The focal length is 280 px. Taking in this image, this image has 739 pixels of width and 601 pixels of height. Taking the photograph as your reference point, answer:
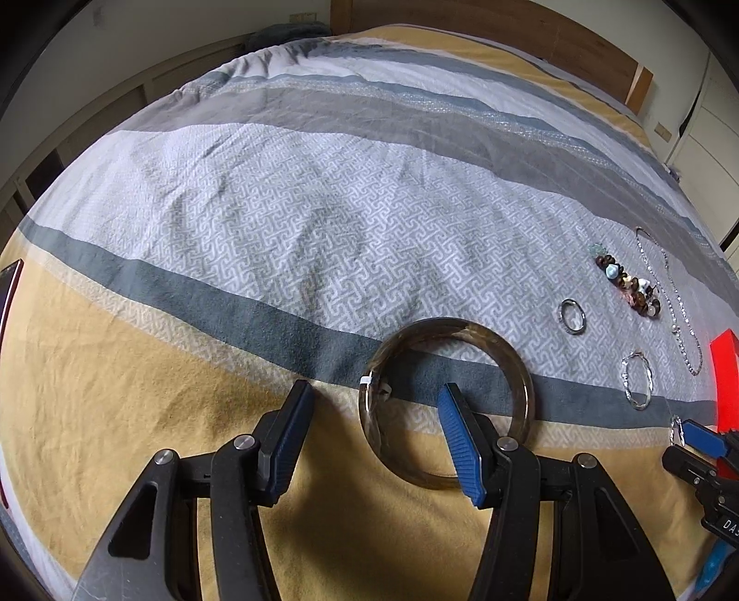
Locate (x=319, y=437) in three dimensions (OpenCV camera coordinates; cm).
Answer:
(-2.1, 4.5, 9.6)

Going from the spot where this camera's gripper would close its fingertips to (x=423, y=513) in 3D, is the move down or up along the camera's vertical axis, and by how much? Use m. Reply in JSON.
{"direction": "down", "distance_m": 0.039}

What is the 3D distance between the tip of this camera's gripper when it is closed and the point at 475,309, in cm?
6.2

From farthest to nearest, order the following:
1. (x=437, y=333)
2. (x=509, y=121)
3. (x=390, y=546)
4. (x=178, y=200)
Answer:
(x=509, y=121) → (x=178, y=200) → (x=437, y=333) → (x=390, y=546)

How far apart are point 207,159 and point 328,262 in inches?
6.25

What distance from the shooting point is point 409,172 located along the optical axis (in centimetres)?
19.0

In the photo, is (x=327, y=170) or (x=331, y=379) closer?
(x=331, y=379)

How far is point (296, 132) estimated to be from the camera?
0.213m

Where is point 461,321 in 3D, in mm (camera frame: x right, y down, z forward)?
(39, 3, 124)

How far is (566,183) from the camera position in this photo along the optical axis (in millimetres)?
225

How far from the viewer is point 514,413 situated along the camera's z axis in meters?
0.109

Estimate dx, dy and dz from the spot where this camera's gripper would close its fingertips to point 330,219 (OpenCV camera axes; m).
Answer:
(-0.026, -0.089, 0.024)

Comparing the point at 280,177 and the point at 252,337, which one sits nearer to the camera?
the point at 252,337

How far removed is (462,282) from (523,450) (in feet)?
0.302

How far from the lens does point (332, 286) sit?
0.130m

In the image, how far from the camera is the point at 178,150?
7.39 inches

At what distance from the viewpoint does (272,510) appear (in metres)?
0.079

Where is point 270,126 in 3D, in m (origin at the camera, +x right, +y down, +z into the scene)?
(-0.101, -0.182, 0.218)

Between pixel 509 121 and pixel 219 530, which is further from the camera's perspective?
pixel 509 121

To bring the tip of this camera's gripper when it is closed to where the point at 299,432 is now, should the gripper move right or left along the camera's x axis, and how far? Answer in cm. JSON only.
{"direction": "left", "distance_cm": 2.5}

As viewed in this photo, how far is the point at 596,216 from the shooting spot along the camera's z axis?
0.656 ft

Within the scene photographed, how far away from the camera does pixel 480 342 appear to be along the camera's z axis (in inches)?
4.84

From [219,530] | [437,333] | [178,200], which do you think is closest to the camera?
[219,530]

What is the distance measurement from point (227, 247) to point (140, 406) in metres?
0.091

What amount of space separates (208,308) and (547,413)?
16.4 cm

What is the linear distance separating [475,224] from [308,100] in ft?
0.894

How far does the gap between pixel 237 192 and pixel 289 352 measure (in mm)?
120
